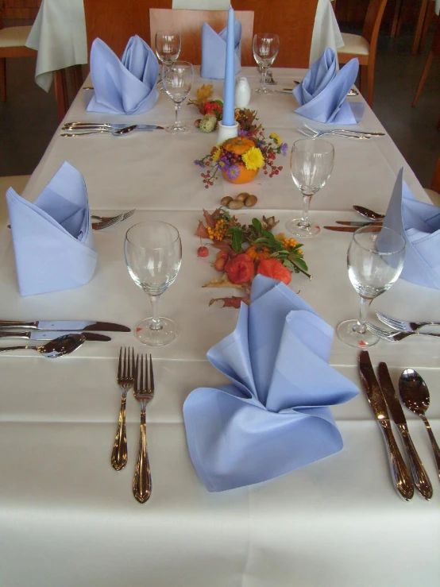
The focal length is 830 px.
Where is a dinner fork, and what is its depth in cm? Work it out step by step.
Pixel: (144, 399)
Edges: (142, 502), (145, 354)
Apparent size = √((145 − 142)² + (502 − 354)²) = 148 px
Actual size ≈ 16.3 cm
Distance = focal length × actual size / apparent size = 830 × 16.3 / 148 = 91.4 cm
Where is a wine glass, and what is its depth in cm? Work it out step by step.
Pixel: (154, 273)
Edges: (151, 221), (157, 345)
Apparent size = √((157 − 151)² + (345 − 221)²) = 124 px
Actual size ≈ 15.6 cm
Distance = focal length × actual size / apparent size = 830 × 15.6 / 124 = 104.4 cm
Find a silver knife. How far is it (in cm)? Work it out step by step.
Pixel: (384, 426)
Edges: (360, 352), (408, 500)
Apparent size = √((408 − 360)² + (500 − 352)²) = 156 px
Actual size ≈ 17.8 cm
Distance = focal length × actual size / apparent size = 830 × 17.8 / 156 = 94.7 cm
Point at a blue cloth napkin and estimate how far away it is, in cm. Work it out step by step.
Pixel: (266, 395)
Edges: (229, 488), (301, 299)
Apparent size = √((301 − 229)² + (488 − 299)²) = 202 px
Actual size ≈ 22.6 cm
Distance = focal length × actual size / apparent size = 830 × 22.6 / 202 = 92.9 cm
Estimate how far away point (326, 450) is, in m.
0.904
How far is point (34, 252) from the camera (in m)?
1.115
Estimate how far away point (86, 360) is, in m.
1.030
